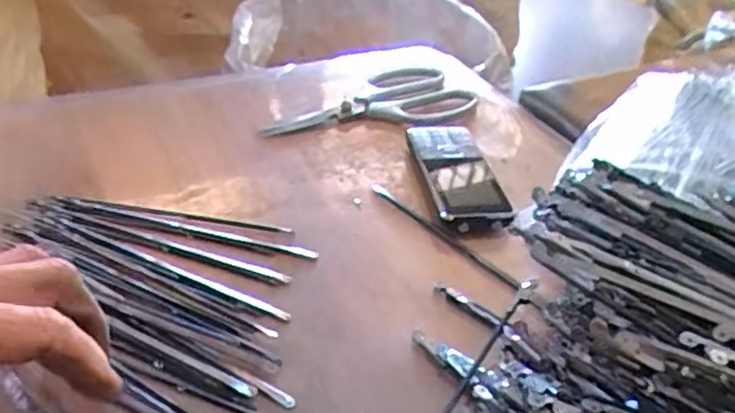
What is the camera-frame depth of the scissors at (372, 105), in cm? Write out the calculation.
Edges: (269, 124), (473, 108)
Actual size across the line of sight: about 17.9 cm
Size in the image = sqrt((473 - 269)^2 + (124 - 108)^2) = 205 px
Focal length: about 640 px
Depth = focal length * actual size / size in the image = 640 * 17.9 / 205 = 55.9 cm
